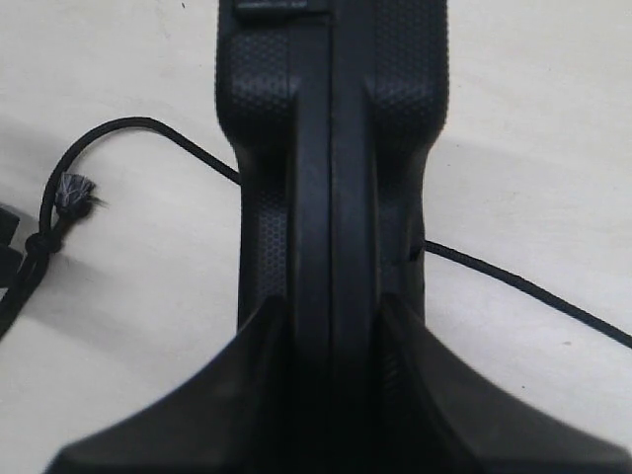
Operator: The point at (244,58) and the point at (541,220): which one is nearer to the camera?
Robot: The point at (244,58), it seems.
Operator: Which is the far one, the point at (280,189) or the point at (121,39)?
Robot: The point at (121,39), I'd say.
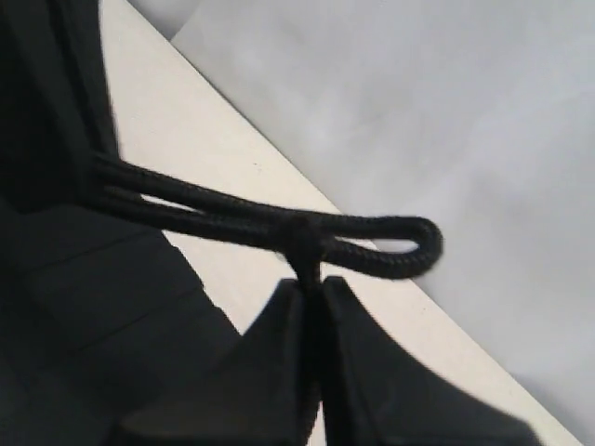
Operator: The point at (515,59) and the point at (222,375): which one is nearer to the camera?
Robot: The point at (222,375), it seems.
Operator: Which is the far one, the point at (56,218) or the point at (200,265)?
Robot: The point at (200,265), I'd say.
